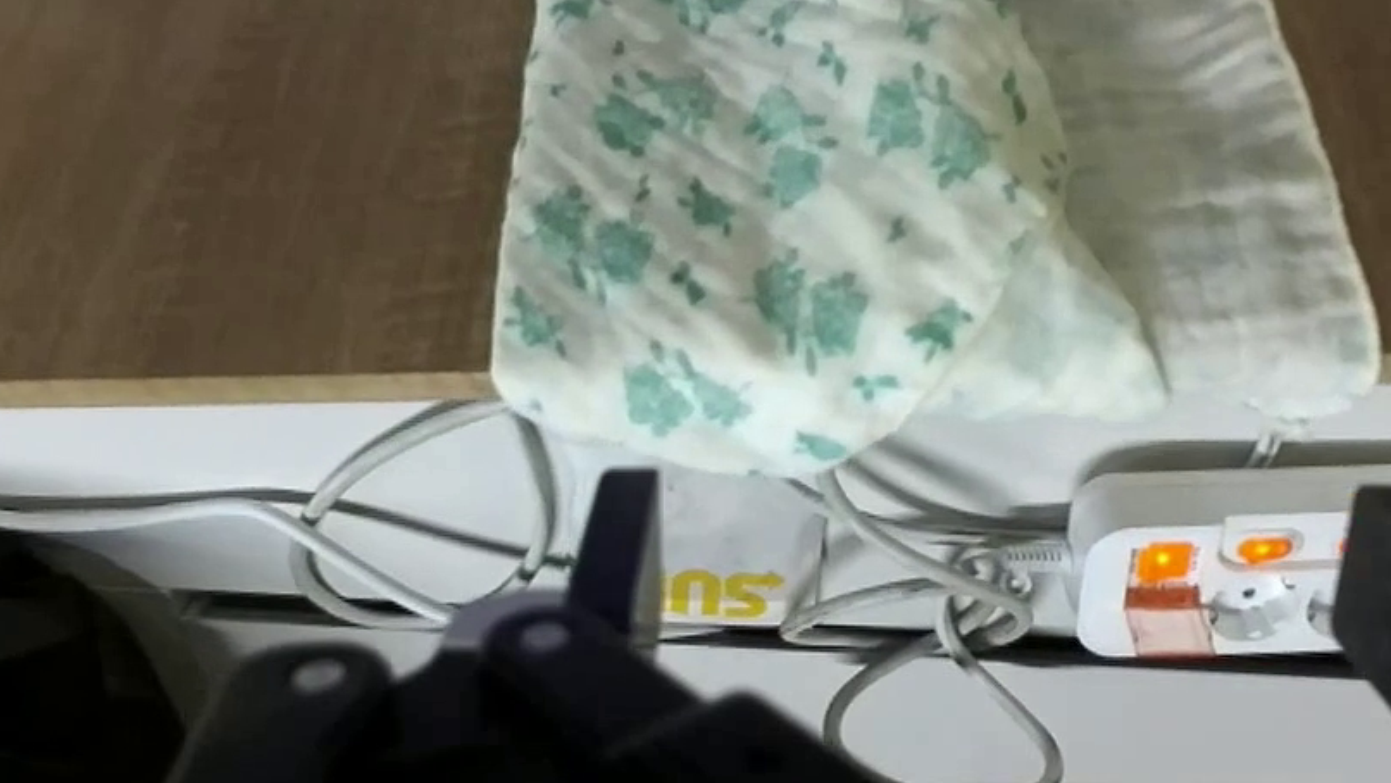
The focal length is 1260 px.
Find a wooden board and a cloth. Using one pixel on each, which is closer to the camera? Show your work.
Wooden board: pixel (147, 202), depth ≈ 28.0 cm
Cloth: pixel (921, 176), depth ≈ 23.4 cm
Comparison: 23.4 < 28.0
Answer: cloth
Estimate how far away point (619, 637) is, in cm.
11.9
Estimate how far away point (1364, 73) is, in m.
0.277
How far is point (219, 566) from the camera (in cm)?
62.2
